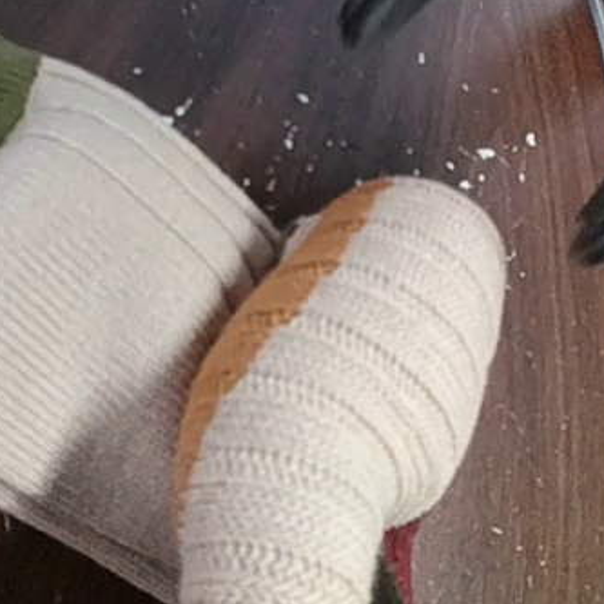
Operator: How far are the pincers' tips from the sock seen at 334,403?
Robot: That's about 3.6 centimetres.
